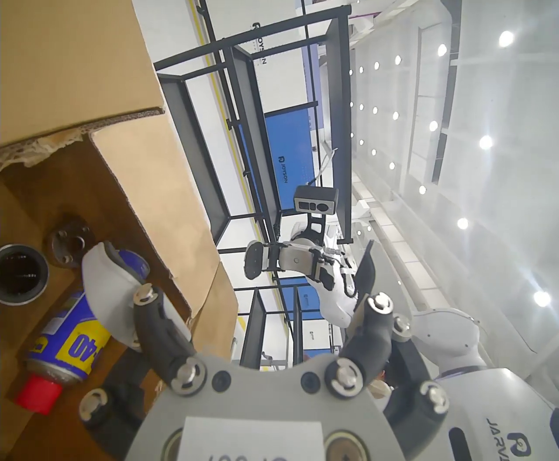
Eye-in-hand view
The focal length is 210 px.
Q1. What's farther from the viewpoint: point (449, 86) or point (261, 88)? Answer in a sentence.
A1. The more distant is point (449, 86).

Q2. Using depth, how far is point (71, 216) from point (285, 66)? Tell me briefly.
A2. ~9.6 feet

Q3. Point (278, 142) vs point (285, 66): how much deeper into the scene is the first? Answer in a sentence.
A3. My estimate is 1.6 feet.

